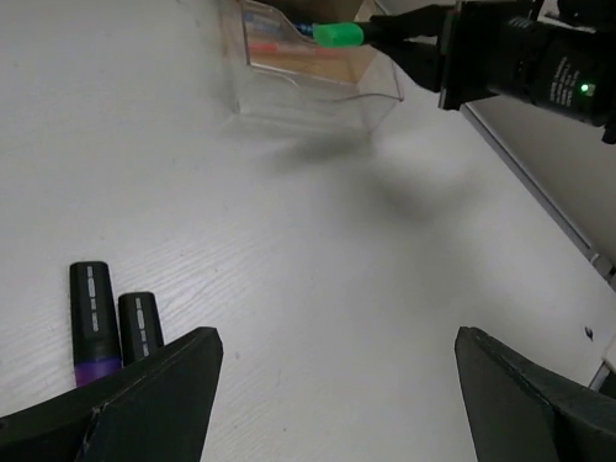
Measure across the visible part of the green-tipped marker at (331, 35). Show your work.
Real span ≈ 4.0 cm
Edges: (314, 37), (364, 34)
Span in the image = √((364 − 314)² + (37 − 34)²) = 50 px
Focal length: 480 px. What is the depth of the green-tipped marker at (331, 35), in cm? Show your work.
Distance = focal length × real span / span in the image = 480 × 4.0 / 50 = 38.4 cm
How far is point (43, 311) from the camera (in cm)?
31.2
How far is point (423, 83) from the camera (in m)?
0.396
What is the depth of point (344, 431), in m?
0.366
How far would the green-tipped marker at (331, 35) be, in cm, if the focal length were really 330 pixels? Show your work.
Distance = focal length × real span / span in the image = 330 × 4.0 / 50 = 26.4 cm
